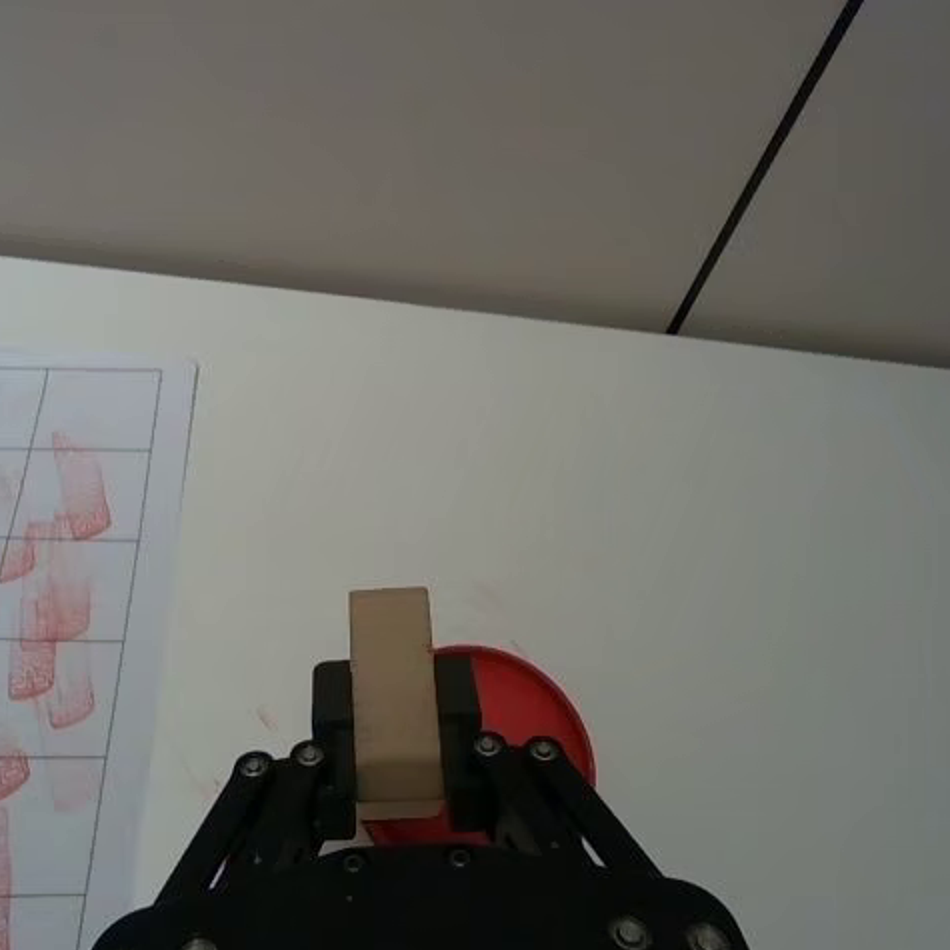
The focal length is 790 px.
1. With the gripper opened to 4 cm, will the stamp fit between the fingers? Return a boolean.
true
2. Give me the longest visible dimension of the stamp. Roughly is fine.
It comes to about 5 cm.
